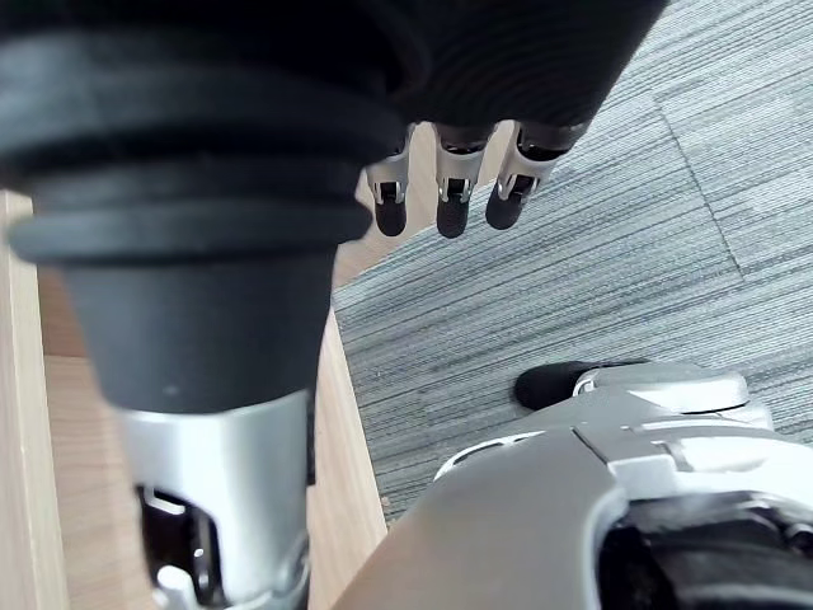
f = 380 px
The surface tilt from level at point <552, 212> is 0°.
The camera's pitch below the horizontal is 68°.
